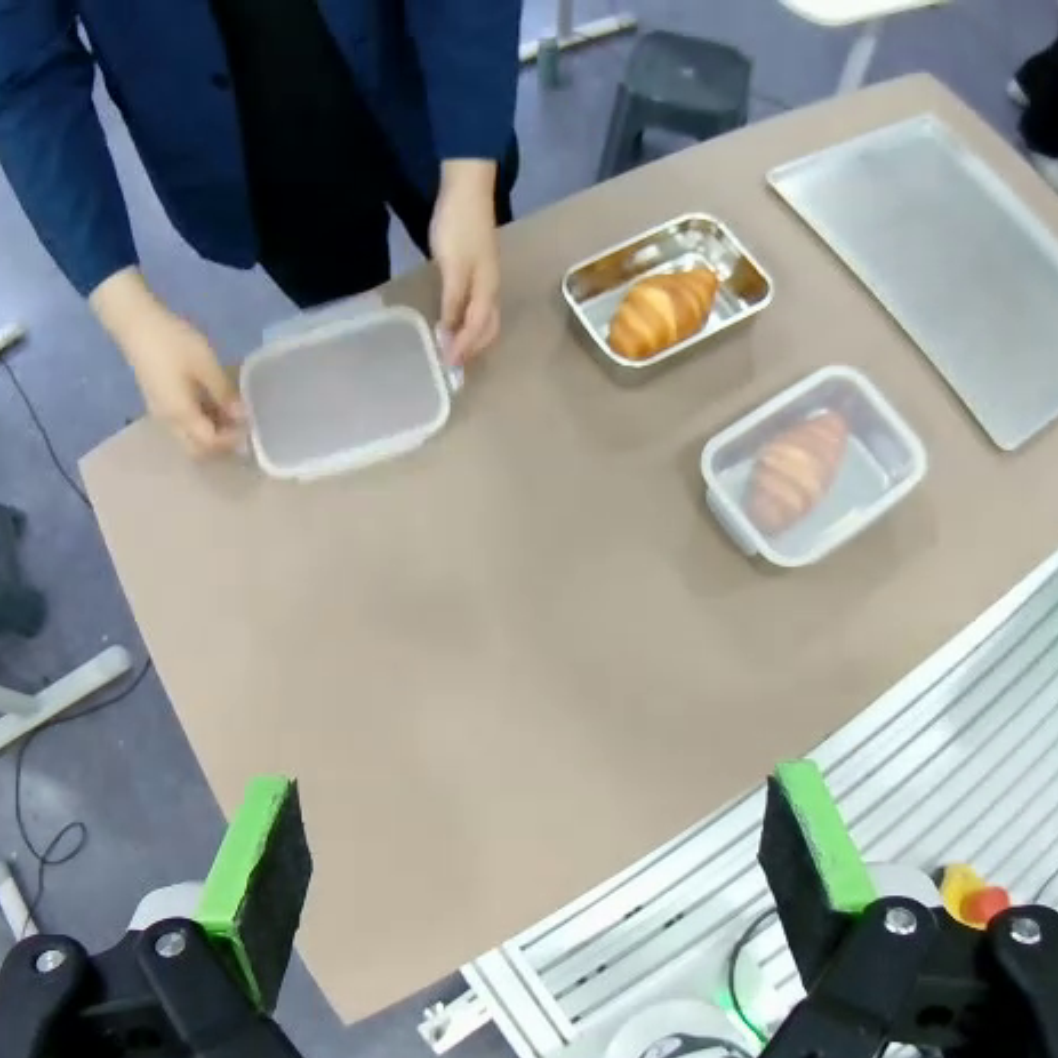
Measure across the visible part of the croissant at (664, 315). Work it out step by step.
Actual size ≈ 6.6 cm
Endpoints: (646, 280), (678, 341)
Size in pixels = sqrt((678 - 646)^2 + (341 - 280)^2) = 69 px
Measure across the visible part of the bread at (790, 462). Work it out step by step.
Actual size ≈ 6.7 cm
Endpoints: (769, 441), (822, 494)
Size in pixels = sqrt((822 - 769)^2 + (494 - 441)^2) = 75 px
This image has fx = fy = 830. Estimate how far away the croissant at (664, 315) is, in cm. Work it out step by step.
Distance from the camera = focal length * actual size / size in pixels = 830 * 6.6 / 69 = 79.4 cm
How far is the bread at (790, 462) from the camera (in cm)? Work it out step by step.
Distance from the camera = focal length * actual size / size in pixels = 830 * 6.7 / 75 = 74.1 cm
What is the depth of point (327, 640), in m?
0.69
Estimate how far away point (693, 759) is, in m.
0.66
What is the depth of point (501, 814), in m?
0.65
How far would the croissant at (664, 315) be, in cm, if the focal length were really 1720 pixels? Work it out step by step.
Distance from the camera = focal length * actual size / size in pixels = 1720 * 6.6 / 69 = 164.5 cm
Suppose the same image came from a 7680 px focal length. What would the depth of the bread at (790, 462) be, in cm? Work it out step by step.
Distance from the camera = focal length * actual size / size in pixels = 7680 * 6.7 / 75 = 686.1 cm
